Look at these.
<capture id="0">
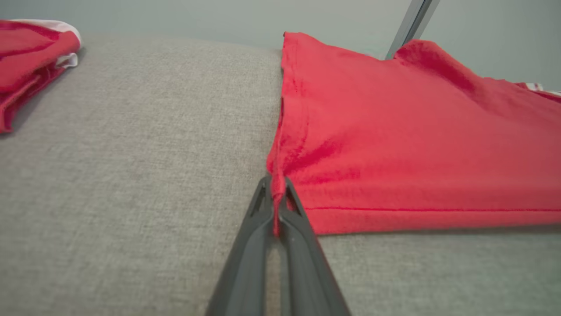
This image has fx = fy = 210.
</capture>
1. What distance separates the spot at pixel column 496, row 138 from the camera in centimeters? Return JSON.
{"result_cm": 16.7}
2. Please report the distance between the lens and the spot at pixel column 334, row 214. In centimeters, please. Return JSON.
{"result_cm": 10.2}
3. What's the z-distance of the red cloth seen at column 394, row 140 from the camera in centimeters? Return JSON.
{"result_cm": 14.8}
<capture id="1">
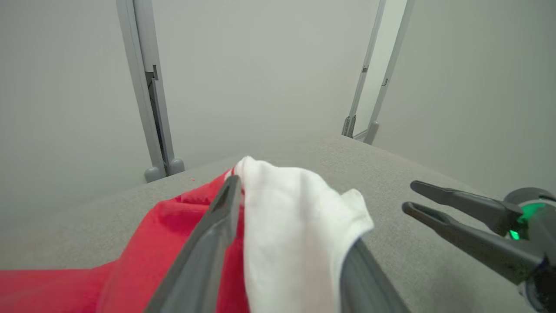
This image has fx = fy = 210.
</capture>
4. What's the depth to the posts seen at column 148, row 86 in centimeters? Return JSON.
{"result_cm": 51.8}
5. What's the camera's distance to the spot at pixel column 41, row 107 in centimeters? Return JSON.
{"result_cm": 38.7}
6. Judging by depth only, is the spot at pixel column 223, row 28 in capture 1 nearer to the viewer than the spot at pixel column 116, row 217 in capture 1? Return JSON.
{"result": false}
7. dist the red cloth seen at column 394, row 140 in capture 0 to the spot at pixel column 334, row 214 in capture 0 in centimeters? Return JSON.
{"result_cm": 8.2}
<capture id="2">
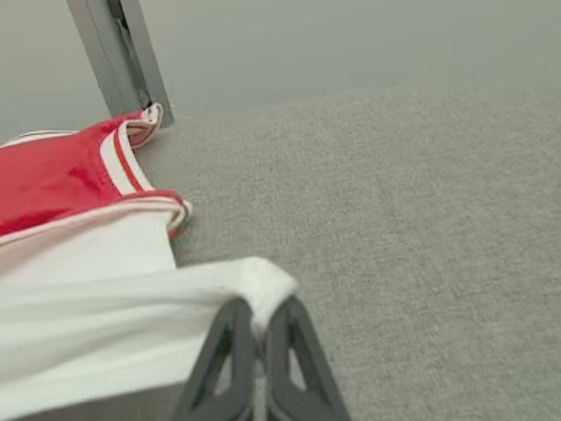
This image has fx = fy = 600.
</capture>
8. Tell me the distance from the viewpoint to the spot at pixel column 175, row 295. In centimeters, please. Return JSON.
{"result_cm": 11.4}
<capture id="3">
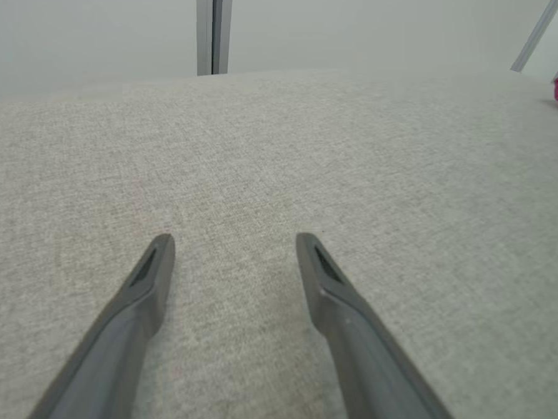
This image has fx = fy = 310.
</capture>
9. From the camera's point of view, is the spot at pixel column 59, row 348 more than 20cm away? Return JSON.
{"result": false}
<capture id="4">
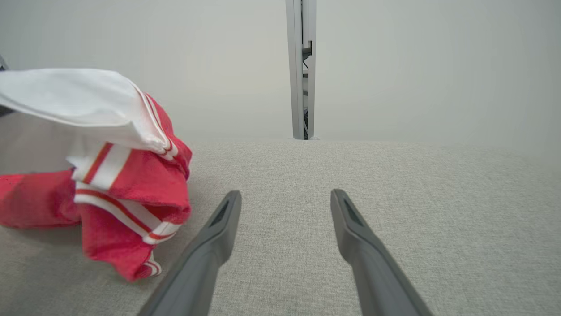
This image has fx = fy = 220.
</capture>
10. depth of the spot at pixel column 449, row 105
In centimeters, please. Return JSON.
{"result_cm": 58.7}
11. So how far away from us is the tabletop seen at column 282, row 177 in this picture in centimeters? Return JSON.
{"result_cm": 28.7}
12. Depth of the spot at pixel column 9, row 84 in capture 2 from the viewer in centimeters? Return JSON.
{"result_cm": 63.4}
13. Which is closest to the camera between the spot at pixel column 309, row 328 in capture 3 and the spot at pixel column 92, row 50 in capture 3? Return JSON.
{"result": "spot at pixel column 309, row 328 in capture 3"}
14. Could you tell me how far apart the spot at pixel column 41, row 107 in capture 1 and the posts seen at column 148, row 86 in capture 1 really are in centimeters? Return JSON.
{"result_cm": 20.8}
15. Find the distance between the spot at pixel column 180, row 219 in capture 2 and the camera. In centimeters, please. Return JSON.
{"result_cm": 25.1}
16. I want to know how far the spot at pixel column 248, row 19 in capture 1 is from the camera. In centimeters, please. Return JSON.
{"result_cm": 59.9}
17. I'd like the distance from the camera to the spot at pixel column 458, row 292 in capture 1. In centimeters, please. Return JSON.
{"result_cm": 24.7}
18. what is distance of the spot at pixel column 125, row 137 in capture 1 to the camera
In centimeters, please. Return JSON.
{"result_cm": 51.9}
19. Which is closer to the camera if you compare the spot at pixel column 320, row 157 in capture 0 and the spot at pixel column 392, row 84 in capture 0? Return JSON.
{"result": "spot at pixel column 320, row 157 in capture 0"}
